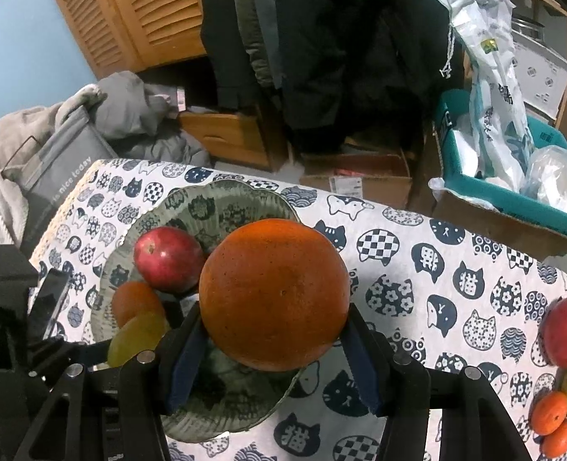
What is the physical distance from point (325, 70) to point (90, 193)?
468 millimetres

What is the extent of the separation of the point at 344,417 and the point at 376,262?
13.4 centimetres

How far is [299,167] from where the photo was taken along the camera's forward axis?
83.8cm

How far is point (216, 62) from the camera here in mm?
453

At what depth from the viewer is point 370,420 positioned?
5.78 inches

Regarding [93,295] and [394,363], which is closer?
[394,363]

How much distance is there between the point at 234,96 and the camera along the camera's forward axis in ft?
1.636

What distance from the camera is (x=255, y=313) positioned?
0.281ft

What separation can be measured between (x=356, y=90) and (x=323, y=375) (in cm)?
49.8

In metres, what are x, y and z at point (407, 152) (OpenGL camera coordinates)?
(0.330, 0.210, -0.612)

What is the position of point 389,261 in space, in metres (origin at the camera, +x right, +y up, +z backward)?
(0.094, -0.026, -0.214)

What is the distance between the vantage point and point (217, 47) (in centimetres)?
42.4

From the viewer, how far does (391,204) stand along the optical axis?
1.956 ft

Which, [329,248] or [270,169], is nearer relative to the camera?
[329,248]

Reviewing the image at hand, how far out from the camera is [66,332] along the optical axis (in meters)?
0.251

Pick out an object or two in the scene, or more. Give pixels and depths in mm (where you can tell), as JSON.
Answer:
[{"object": "grey bag", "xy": [63, 155], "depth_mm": 371}, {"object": "plate", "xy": [218, 206], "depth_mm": 297}, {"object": "teal box", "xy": [514, 197]}, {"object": "mango", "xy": [134, 336], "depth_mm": 157}]

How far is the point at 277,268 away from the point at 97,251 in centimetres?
36.9

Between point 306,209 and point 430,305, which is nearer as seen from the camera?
point 430,305
